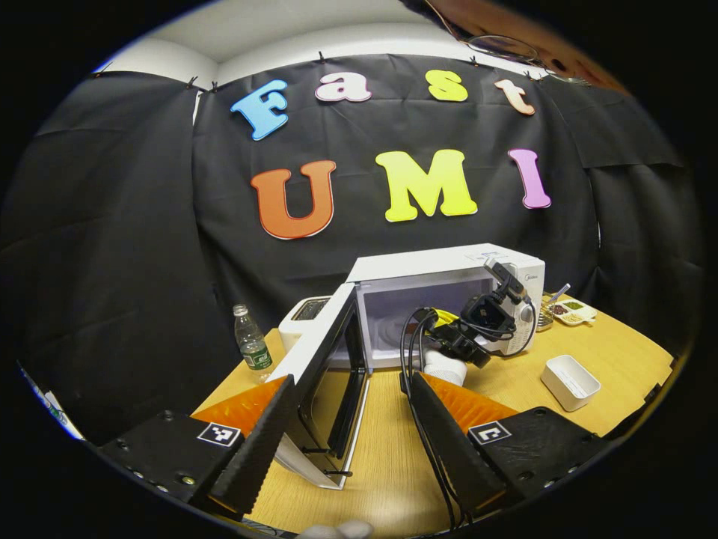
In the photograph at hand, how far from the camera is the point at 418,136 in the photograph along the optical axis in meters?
0.712

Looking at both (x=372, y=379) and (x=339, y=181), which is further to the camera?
(x=339, y=181)

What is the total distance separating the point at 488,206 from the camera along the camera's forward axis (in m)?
0.742

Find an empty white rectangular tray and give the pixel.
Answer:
(571,380)

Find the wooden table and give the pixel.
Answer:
(622, 367)

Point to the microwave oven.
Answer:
(450, 266)

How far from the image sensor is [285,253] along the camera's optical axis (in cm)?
75.3

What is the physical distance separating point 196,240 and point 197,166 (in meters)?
0.327

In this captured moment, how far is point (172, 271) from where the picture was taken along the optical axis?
605mm

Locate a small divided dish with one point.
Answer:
(574,311)

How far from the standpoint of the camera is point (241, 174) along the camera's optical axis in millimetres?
701

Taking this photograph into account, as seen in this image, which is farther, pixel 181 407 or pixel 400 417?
pixel 181 407

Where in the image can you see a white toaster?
[306,318]

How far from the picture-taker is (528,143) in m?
0.663

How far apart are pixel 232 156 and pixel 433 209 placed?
74.7 cm

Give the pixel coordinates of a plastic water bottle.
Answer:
[251, 343]

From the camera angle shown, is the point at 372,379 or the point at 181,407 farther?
the point at 181,407

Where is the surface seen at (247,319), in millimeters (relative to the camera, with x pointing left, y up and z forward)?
(219, -110, 423)

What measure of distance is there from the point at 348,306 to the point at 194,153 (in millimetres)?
893

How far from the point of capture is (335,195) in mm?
741

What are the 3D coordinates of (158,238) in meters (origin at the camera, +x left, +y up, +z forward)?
(0.642, 0.116, 0.559)

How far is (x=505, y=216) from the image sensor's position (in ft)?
2.414

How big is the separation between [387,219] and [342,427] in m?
0.667
